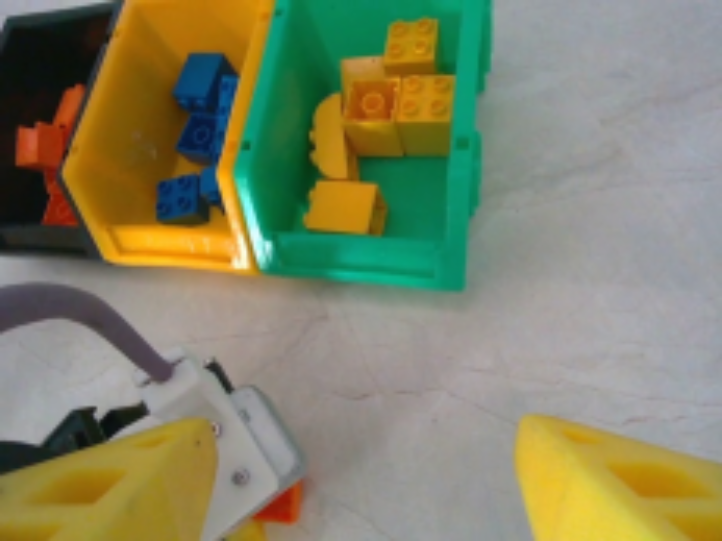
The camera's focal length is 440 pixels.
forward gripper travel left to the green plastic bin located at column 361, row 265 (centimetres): 15.2
